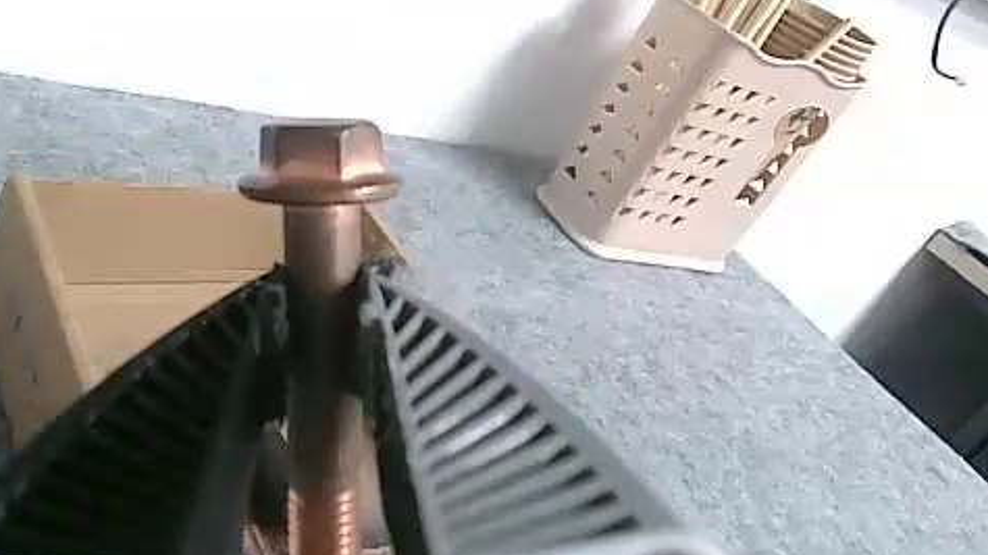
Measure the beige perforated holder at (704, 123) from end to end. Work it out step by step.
Actual size ~ 16.5 cm
Edges: (625, 258), (755, 48)
Size in pixels = sqrt((755 - 625)**2 + (258 - 48)**2) = 247 px
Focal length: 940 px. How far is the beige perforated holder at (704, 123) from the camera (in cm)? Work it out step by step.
Distance = focal length * actual size / size in pixels = 940 * 16.5 / 247 = 62.8 cm
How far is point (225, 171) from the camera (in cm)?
50.4
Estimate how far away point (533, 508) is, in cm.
8.3
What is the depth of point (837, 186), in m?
0.871
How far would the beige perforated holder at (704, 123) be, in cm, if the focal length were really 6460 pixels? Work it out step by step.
Distance = focal length * actual size / size in pixels = 6460 * 16.5 / 247 = 431.5 cm
